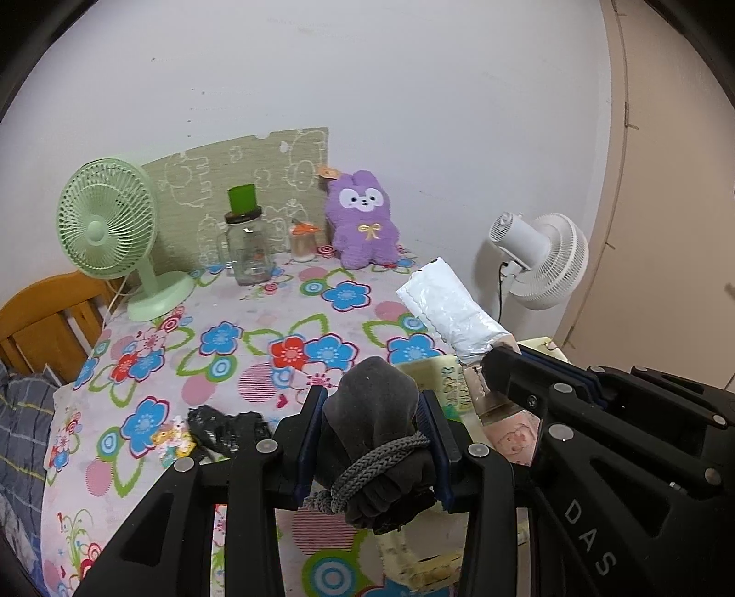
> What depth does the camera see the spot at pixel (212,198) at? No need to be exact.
Approx. 0.51m
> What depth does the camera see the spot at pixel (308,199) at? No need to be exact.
Approx. 0.59m
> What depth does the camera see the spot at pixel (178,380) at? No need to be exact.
Approx. 0.32m
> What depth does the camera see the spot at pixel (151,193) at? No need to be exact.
Approx. 0.31m
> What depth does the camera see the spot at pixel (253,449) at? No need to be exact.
Approx. 0.07m
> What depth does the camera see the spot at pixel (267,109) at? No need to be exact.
Approx. 0.43m
